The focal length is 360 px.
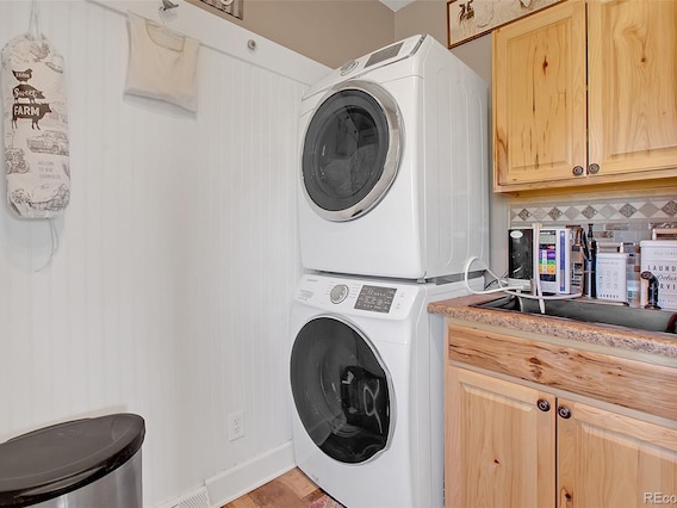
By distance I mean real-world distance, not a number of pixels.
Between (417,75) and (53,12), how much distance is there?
48.2 inches

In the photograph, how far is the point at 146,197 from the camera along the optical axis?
4.49 feet

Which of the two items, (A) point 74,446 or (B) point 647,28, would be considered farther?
(B) point 647,28

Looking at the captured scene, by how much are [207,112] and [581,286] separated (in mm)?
1733

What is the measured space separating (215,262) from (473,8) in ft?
6.35

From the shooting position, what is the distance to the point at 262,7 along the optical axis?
1.74m

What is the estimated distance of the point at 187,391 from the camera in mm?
1486

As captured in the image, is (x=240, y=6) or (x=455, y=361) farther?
(x=240, y=6)

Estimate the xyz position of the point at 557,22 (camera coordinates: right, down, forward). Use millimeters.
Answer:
(860, -911, 1420)

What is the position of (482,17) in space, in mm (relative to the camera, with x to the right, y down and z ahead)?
(775, -1276, 1950)

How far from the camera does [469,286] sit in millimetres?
1595

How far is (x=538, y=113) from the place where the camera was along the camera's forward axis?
148cm

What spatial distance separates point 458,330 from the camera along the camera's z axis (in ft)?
4.27

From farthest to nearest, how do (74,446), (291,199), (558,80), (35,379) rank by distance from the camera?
(291,199), (558,80), (35,379), (74,446)

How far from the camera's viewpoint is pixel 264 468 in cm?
172

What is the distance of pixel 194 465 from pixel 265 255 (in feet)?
3.07

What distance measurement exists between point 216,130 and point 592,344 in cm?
155

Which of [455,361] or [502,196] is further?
[502,196]

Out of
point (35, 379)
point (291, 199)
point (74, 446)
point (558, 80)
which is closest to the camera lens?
point (74, 446)

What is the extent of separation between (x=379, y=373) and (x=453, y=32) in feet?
6.37

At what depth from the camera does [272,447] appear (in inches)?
70.2

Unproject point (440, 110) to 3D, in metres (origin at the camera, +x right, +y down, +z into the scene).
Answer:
(0.41, -0.57, 1.44)

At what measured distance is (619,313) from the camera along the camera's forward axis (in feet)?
4.40
